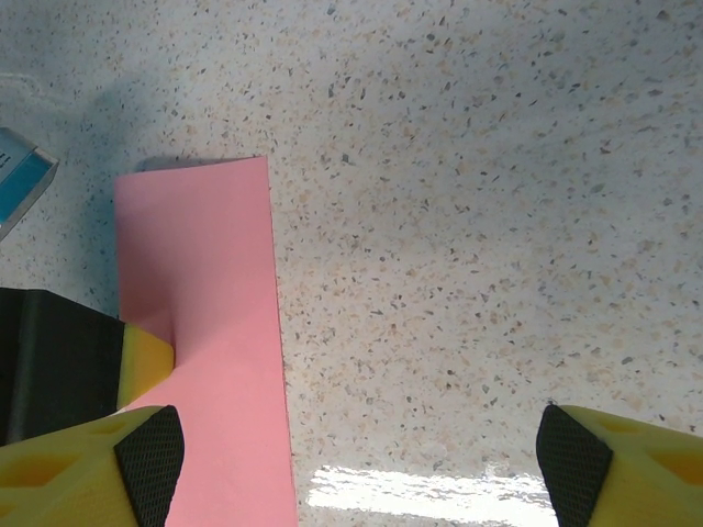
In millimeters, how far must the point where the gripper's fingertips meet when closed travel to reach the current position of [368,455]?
103

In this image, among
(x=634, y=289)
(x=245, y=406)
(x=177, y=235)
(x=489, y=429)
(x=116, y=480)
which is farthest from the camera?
(x=177, y=235)

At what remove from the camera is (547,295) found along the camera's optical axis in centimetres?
15.4

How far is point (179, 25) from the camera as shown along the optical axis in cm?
23.3

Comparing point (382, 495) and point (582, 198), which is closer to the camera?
point (582, 198)

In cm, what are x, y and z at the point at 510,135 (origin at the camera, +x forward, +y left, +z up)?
(15.9, -5.8, 4.9)

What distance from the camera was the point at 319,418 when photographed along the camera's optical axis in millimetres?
196

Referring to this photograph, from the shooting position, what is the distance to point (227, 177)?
0.716 ft

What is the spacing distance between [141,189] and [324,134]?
12.3 cm

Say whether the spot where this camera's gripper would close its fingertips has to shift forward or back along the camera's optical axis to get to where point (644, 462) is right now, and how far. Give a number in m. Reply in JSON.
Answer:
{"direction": "back", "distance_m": 0.027}

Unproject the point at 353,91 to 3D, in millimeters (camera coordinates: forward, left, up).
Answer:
(187, 0, 77)

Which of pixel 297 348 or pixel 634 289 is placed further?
pixel 297 348

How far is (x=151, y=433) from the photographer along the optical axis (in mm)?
82

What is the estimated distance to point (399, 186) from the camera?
178mm

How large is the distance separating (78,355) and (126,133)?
146 millimetres

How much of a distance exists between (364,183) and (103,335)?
0.124 meters

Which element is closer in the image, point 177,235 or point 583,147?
point 583,147

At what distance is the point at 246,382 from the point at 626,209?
17.9cm

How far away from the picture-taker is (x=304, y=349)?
0.199 m

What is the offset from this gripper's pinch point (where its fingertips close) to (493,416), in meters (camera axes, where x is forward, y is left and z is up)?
(0.069, -0.052, -0.022)

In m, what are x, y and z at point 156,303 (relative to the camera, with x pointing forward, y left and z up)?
(0.242, 0.111, -0.020)

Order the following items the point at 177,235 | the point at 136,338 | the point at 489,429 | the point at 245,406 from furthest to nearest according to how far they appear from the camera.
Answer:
1. the point at 177,235
2. the point at 245,406
3. the point at 136,338
4. the point at 489,429

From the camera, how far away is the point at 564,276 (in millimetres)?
151

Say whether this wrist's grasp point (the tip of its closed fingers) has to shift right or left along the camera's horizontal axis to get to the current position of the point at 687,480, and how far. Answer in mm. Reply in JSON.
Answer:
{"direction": "right", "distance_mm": 51}

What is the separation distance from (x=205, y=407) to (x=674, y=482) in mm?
211

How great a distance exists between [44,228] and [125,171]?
90 millimetres

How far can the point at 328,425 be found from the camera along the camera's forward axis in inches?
7.61
